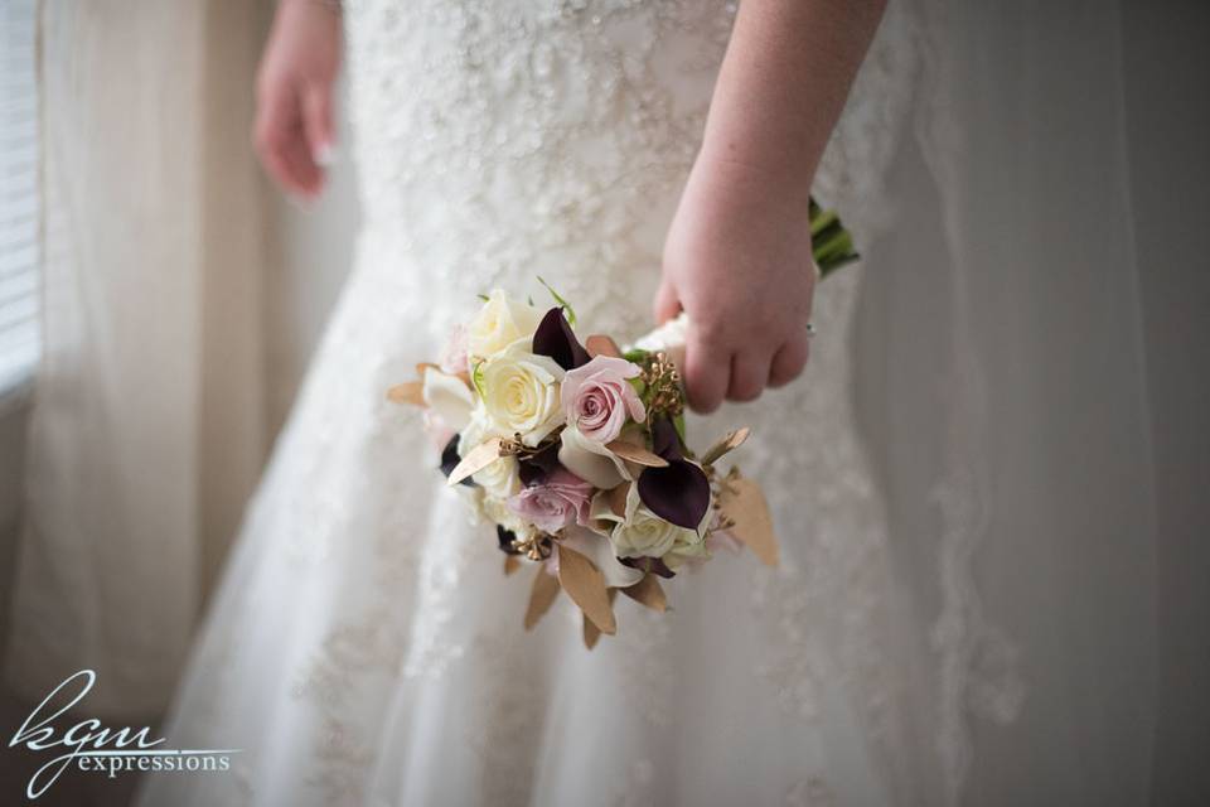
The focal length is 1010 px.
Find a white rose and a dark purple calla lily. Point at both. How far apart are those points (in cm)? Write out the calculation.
White rose: pixel (521, 392), depth ≈ 48.9 cm
Dark purple calla lily: pixel (673, 481), depth ≈ 49.7 cm
Offset across the image ≈ 8.6 cm
Depth offset = 49.7 − 48.9 = 0.8 cm
Total distance = √(offset across the image² + depth offset²) = √(8.6² + 0.8²) = 8.6 cm
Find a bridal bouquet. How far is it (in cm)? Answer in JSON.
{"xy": [589, 452], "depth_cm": 49.1}
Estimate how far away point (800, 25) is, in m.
0.528
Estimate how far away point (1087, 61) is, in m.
0.719
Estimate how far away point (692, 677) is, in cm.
65.3
